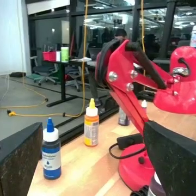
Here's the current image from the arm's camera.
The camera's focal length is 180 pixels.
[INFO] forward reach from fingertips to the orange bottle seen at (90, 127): 28 centimeters
